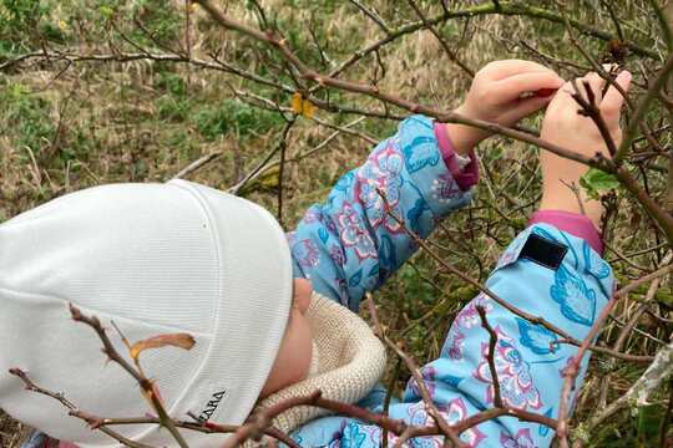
**Estimate the true distance between the pink cuff at [571, 225] and the yellow leaf at [162, 342]. I need it in millimeters. Number only.**
423

**In terms of distance from the camera, does the pink cuff at [571, 225] exceed the yellow leaf at [162, 342]? (yes/no)**
yes

**Is the cream knit scarf more distant from the camera than 3000 mm? (yes/no)**
no

